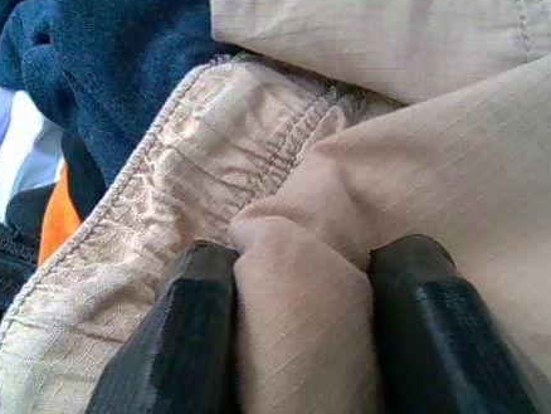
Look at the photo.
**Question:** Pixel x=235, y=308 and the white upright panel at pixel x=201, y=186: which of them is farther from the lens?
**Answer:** not in this picture

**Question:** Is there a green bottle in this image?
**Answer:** no

**Question:** Locate the tan garment and estimate the distance from the camera (cm).
**Answer:** x=468, y=146, 10.0 cm

